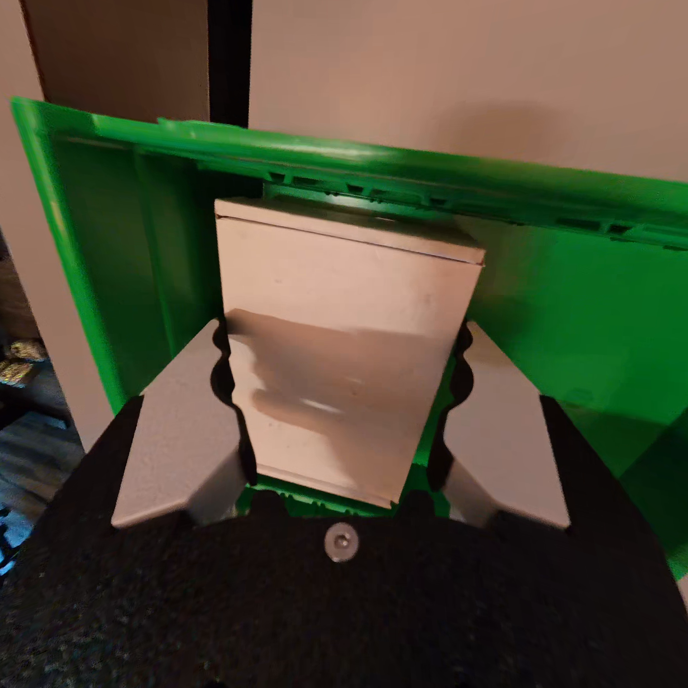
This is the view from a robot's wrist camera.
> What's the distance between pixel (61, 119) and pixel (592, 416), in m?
About 0.272 metres.
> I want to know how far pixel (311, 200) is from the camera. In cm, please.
About 14.9 centimetres.
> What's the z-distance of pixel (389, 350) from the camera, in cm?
About 12.6 centimetres.
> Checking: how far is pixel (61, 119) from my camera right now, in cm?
About 6.8 centimetres.
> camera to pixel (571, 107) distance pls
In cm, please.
About 12.1 centimetres.
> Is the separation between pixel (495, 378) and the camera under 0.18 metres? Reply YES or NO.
YES.
